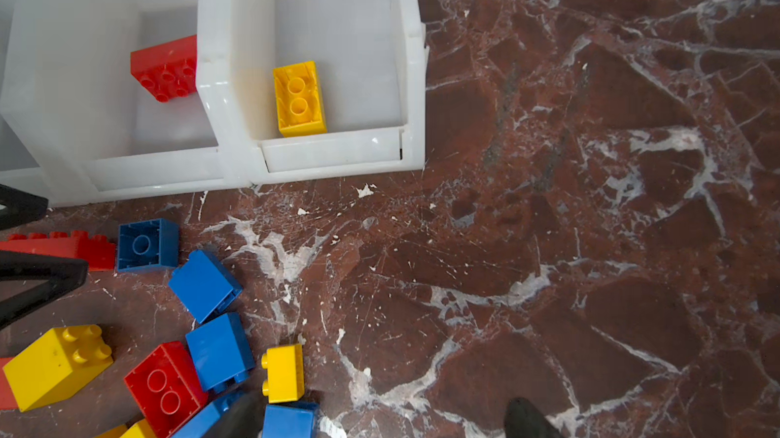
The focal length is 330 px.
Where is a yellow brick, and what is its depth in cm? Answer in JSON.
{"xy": [69, 353], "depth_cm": 21.8}
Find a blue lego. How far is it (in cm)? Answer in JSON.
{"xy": [203, 284], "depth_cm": 23.4}
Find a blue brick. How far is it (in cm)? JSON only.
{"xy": [220, 350], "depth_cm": 22.4}
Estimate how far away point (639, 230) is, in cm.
23.5
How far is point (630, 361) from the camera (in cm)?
21.9
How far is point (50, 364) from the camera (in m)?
0.215
